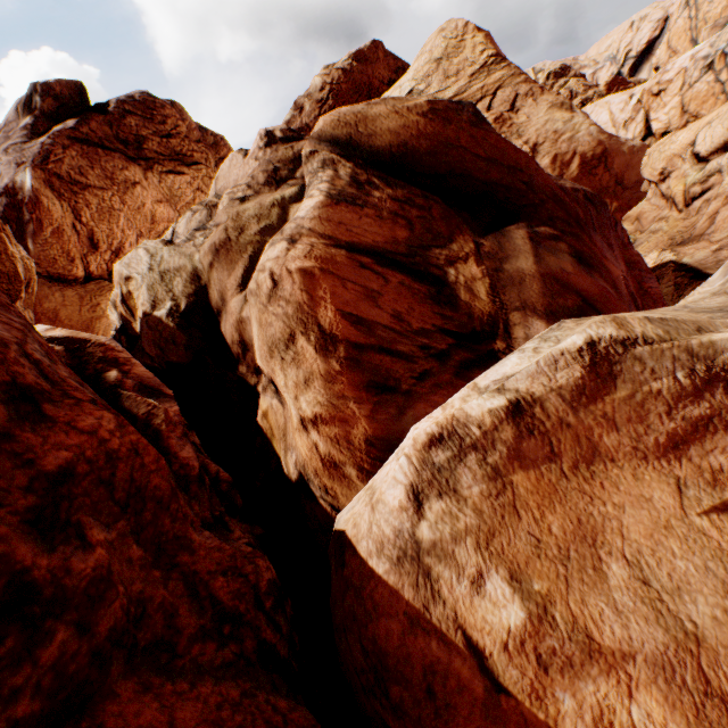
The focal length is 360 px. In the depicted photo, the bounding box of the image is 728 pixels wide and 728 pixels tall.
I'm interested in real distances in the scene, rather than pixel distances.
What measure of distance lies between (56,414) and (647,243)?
2827 cm

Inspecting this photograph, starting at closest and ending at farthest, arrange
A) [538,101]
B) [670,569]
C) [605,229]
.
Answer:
[670,569] → [605,229] → [538,101]

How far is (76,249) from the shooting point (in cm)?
2364

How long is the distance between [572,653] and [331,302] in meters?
4.96

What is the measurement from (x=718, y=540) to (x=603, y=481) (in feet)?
2.91

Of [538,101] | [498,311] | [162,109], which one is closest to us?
[498,311]

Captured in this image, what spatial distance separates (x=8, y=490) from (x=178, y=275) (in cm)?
880

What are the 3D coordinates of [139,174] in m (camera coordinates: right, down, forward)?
(-16.33, -13.76, 26.45)

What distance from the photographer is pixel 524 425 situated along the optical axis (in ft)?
11.3

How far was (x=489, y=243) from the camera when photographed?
788cm

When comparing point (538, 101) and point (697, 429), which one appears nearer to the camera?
point (697, 429)

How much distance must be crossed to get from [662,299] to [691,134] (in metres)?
13.0

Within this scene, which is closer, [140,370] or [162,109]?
[140,370]

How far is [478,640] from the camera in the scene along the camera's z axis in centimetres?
309

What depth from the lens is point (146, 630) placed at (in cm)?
321

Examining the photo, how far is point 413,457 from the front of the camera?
368 cm

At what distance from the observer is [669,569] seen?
3.00 metres

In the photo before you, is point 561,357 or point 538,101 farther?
point 538,101

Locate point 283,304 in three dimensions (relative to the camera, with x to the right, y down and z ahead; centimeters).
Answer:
(-135, -100, 612)

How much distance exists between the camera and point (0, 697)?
6.95 feet

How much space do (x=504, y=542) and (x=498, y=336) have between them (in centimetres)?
448

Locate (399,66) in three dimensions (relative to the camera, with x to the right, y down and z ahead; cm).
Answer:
(543, -4505, 5512)

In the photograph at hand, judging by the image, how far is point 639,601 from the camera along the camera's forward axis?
116 inches
